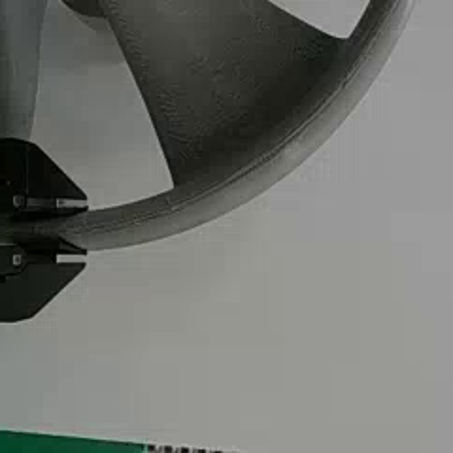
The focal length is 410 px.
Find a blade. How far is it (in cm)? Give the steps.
Pixel: (229, 61)
Edge pixels: (144, 94), (308, 25)
Size in pixels = sqrt((308 - 144)**2 + (94 - 25)**2) = 178 px
Actual size ~ 6.9 cm
Depth = focal length * actual size / size in pixels = 410 * 6.9 / 178 = 15.9 cm
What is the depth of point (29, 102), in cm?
17.6
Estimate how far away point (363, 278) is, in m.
0.277
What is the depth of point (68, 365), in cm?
28.5
